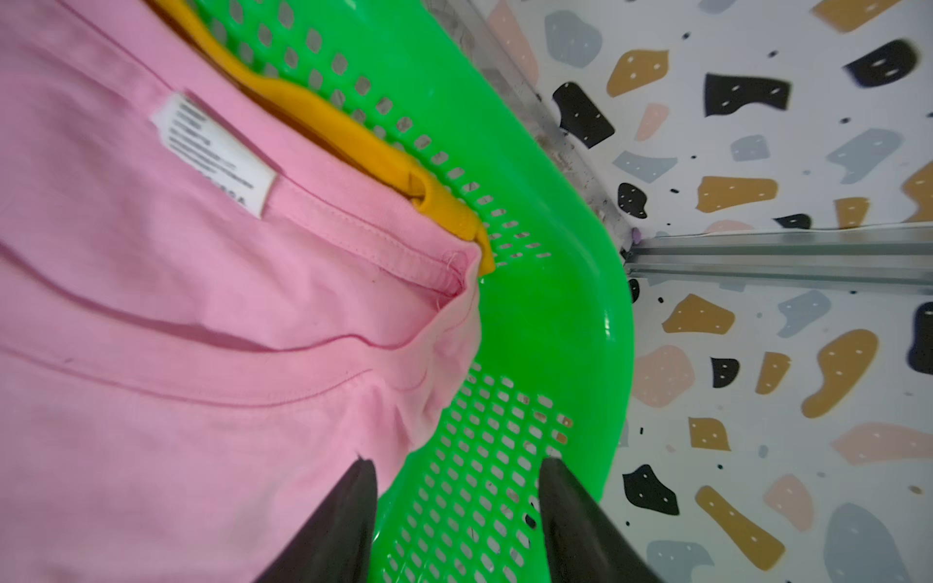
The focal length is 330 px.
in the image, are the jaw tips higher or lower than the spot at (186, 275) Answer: lower
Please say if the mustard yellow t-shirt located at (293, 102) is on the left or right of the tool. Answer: left
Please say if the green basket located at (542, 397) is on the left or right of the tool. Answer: right
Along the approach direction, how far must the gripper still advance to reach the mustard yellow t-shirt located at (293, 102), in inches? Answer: 1.9
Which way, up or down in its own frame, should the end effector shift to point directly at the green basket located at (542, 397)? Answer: down
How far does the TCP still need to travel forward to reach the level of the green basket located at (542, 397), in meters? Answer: 0.065
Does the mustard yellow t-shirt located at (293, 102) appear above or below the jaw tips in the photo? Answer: above
